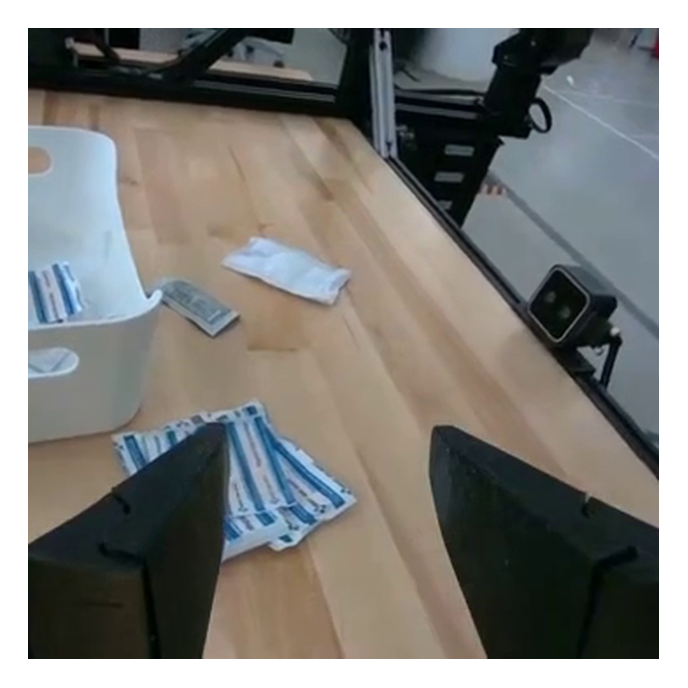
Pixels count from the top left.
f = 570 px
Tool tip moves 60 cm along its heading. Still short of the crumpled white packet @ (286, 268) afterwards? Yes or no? No
